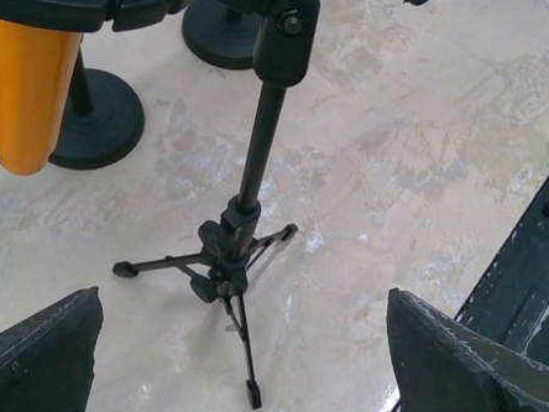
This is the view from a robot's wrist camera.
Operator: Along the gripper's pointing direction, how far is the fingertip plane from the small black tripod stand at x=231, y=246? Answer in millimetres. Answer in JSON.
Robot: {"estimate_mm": 117}
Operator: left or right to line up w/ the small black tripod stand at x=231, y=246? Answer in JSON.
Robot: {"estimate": "left"}
